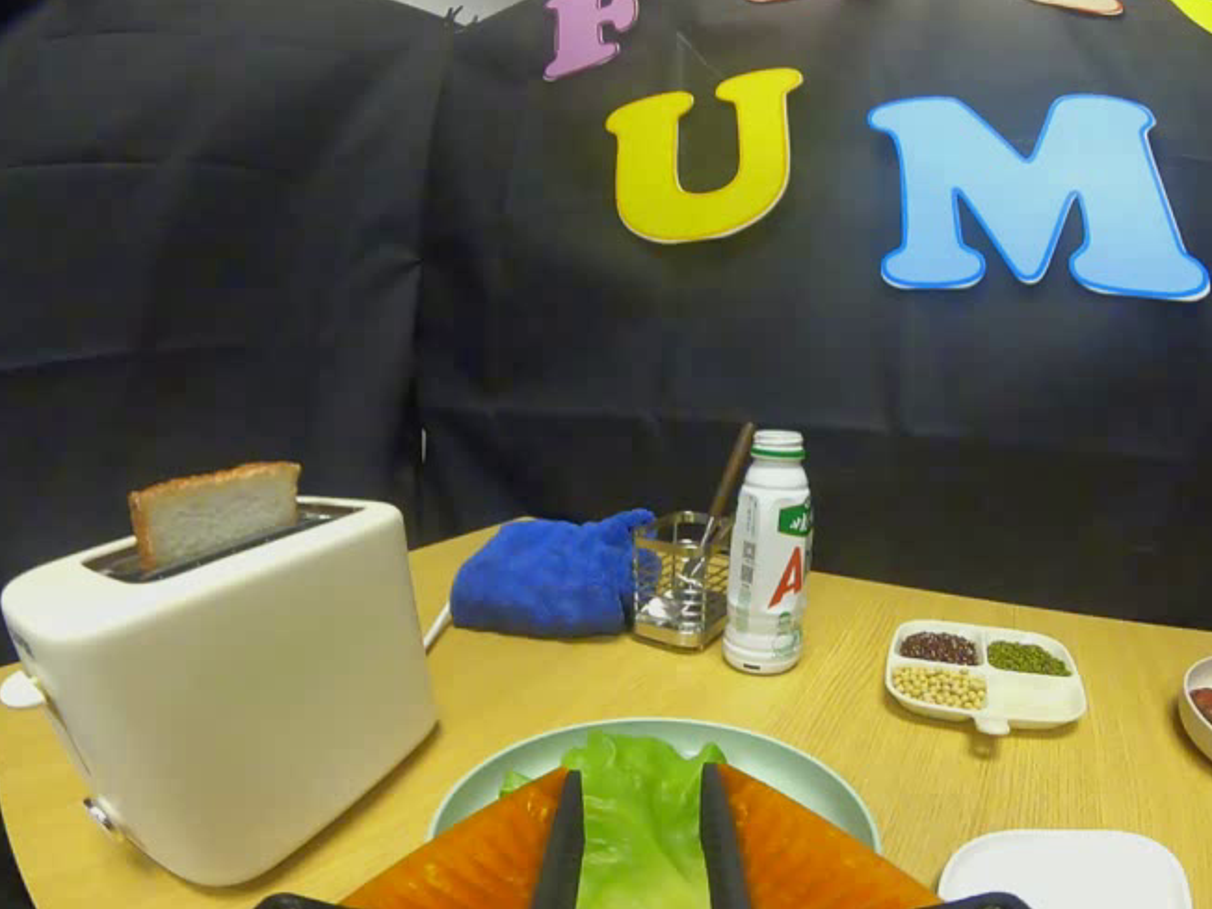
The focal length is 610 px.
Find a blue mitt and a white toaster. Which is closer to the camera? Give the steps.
Blue mitt: at (545, 579), depth ≈ 52.1 cm
White toaster: at (223, 666), depth ≈ 19.9 cm
Compare the depths: 19.9 < 52.1
Answer: white toaster
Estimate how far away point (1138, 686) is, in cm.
37.0
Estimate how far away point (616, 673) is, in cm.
46.5
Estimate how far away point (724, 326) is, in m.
0.68
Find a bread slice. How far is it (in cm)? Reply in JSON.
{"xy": [197, 513], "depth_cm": 24.0}
